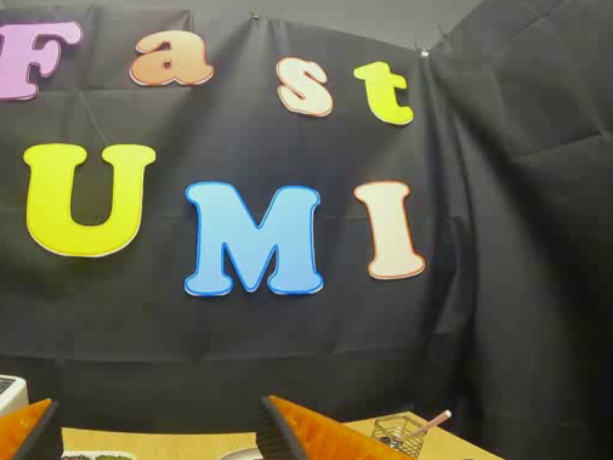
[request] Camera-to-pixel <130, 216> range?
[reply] 828mm
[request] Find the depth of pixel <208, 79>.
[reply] 992mm
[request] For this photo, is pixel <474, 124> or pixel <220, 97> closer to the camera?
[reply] Pixel <220, 97>
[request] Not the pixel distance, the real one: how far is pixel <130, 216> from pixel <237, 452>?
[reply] 614mm
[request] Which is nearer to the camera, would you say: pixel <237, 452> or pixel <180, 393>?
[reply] Pixel <237, 452>
